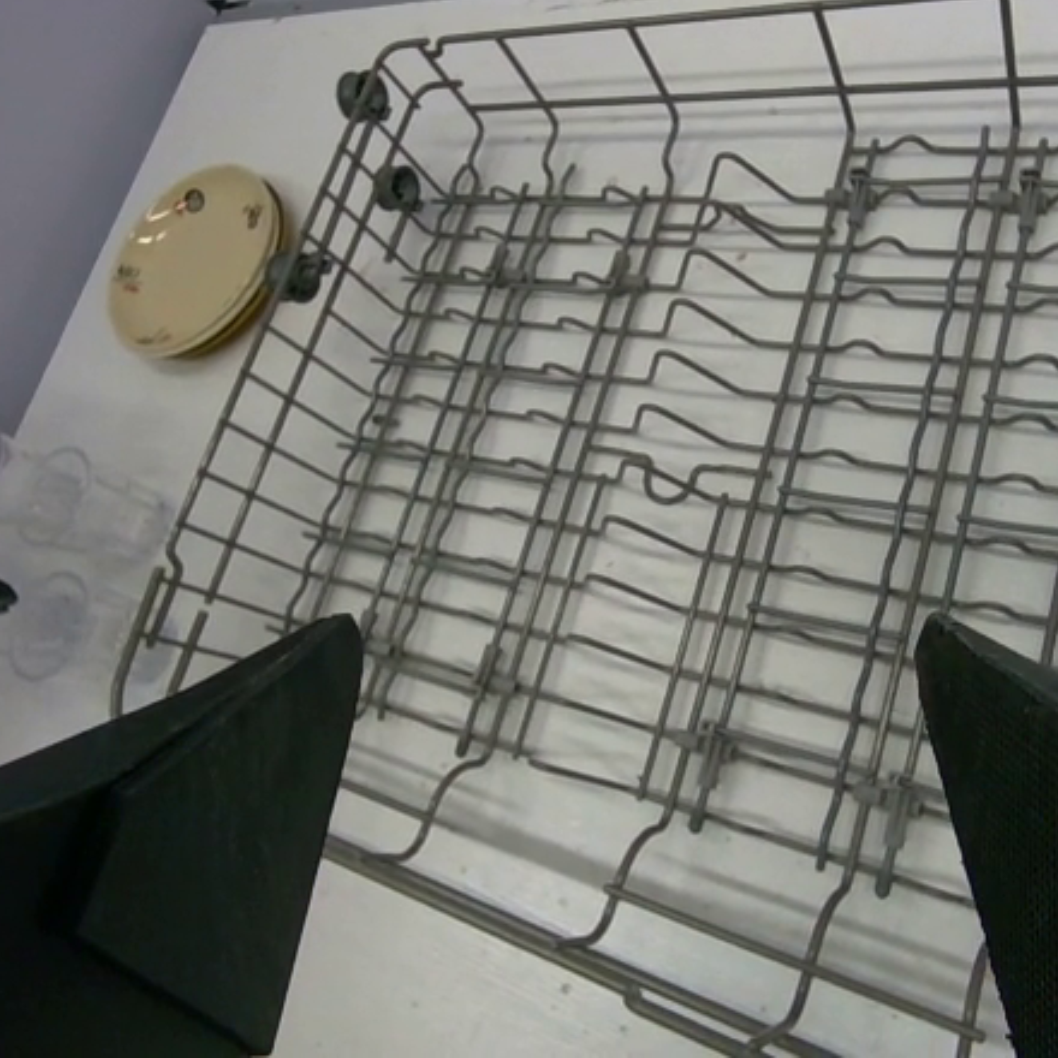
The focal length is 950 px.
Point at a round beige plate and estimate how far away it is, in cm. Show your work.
Position in the image: (191, 263)
Edge pixels: (120, 336), (268, 188)
Span in the image = √((268 - 120)² + (336 - 188)²) = 209 px
Real span ≈ 15.3 cm
Distance from the camera = focal length · real span / span in the image = 950 · 15.3 / 209 = 69.5 cm
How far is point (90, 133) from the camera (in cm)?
78.9
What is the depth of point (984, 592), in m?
0.405
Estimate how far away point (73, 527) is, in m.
0.667
